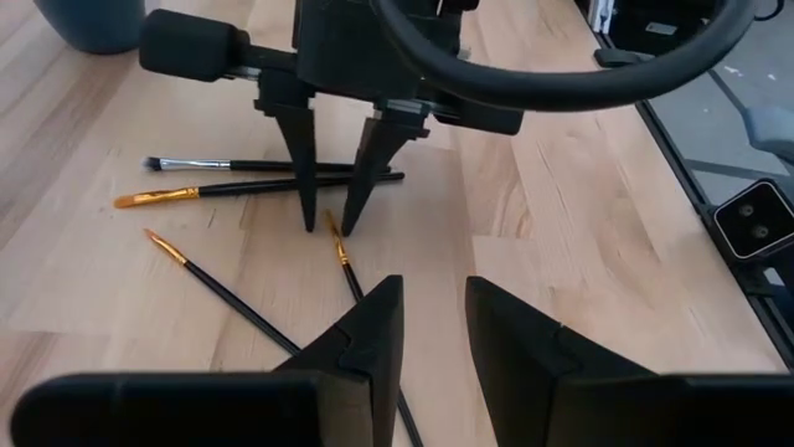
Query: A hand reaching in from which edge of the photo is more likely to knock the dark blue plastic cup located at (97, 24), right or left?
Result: left
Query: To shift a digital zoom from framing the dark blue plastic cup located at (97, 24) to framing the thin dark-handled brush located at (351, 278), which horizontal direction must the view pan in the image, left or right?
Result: right
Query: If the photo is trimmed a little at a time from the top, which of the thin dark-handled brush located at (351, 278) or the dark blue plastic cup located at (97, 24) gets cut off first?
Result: the dark blue plastic cup
